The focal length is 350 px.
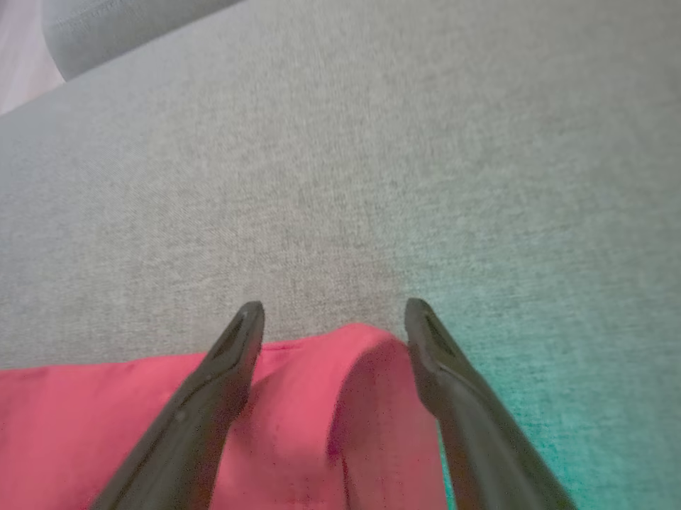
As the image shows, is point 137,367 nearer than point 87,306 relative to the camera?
Yes

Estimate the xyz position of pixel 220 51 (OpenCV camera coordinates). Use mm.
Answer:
(-68, -115, 202)

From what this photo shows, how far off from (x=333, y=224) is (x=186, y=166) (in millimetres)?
82

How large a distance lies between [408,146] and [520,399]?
96mm

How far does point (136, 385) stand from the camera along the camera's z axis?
120 mm

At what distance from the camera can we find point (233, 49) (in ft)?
0.65

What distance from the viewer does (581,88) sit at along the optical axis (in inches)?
5.22

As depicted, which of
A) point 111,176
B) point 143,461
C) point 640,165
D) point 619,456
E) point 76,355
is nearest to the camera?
point 143,461

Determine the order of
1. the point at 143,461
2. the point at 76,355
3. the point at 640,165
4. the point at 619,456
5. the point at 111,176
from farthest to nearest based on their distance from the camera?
the point at 111,176 > the point at 76,355 > the point at 640,165 > the point at 619,456 > the point at 143,461

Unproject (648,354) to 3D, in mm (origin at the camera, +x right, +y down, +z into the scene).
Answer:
(87, 28, 97)

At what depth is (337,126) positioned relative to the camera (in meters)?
0.15

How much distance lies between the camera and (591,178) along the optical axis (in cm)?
11.8

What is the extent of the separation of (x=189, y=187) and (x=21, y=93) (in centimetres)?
131.8

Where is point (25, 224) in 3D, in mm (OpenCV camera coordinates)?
(-173, -17, 182)

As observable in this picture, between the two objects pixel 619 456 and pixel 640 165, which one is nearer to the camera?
pixel 619 456

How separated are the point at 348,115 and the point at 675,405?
5.78 inches

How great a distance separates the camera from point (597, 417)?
3.68 inches

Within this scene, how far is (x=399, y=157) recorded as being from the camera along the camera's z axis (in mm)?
138

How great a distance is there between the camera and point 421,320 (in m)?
0.09

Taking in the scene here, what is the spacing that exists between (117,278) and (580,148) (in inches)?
7.38

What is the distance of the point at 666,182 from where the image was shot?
113mm

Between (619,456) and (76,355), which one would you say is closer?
(619,456)

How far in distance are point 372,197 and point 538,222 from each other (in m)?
0.06
